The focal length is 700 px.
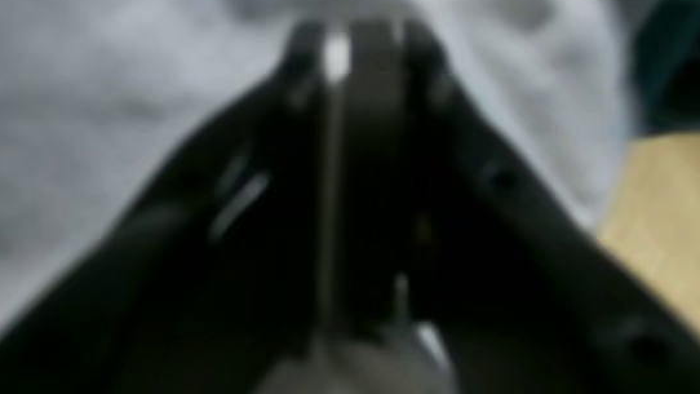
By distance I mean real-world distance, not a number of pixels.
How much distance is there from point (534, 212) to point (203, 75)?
8.1 cm

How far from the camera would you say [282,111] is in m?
0.09

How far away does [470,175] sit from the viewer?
0.269ft

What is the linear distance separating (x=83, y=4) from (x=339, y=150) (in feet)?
0.20

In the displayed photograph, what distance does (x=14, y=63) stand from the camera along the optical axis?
123mm

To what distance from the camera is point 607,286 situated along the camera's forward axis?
67mm

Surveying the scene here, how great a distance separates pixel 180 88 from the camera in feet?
0.44

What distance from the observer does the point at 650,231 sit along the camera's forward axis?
1.17 metres

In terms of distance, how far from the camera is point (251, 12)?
0.14 metres

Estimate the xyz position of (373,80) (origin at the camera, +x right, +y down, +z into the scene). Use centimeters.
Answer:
(0.3, -1.7, 10.1)

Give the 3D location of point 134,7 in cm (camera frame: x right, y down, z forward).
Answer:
(-4.1, -3.6, 13.1)

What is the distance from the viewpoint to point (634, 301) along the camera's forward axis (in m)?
0.07

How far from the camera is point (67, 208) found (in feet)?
0.42

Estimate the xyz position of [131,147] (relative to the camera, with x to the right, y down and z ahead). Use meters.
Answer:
(-0.041, -0.009, 0.131)
